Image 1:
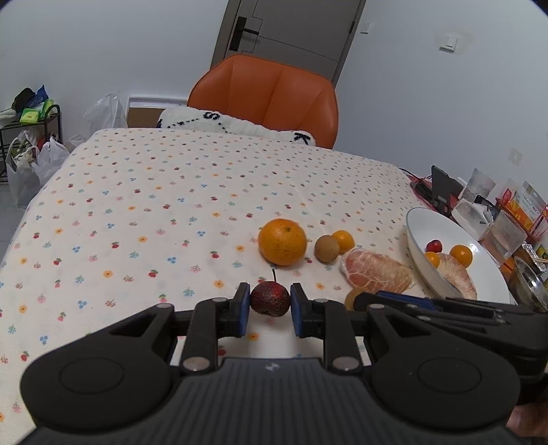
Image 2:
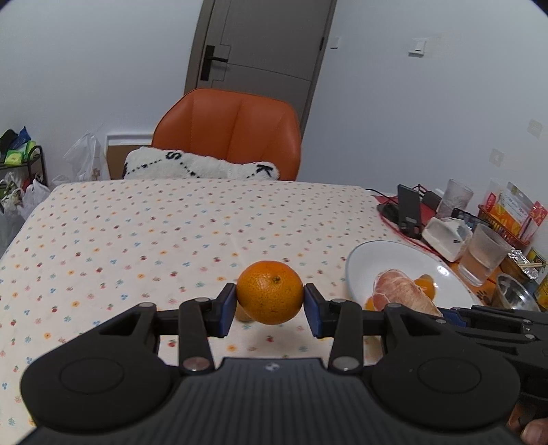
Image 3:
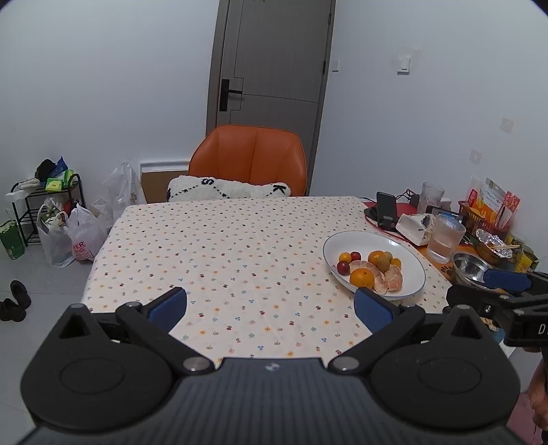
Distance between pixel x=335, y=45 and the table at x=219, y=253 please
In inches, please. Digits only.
74.6

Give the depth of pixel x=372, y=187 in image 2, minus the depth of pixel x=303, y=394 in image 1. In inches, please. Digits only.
46.6

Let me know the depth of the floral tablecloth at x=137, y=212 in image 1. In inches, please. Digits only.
9.0

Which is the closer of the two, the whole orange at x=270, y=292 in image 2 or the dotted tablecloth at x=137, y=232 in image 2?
whole orange

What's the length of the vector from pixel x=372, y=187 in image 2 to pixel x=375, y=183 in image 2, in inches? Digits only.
1.3

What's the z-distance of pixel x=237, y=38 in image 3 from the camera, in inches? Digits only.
55.4

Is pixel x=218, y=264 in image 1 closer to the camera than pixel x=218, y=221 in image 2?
yes

